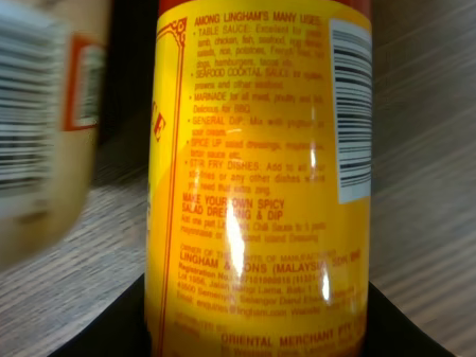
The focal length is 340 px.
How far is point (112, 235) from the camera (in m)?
0.11
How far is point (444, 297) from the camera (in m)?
0.14
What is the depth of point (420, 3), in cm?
11.3
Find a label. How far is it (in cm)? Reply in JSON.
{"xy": [258, 219], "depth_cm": 5.5}
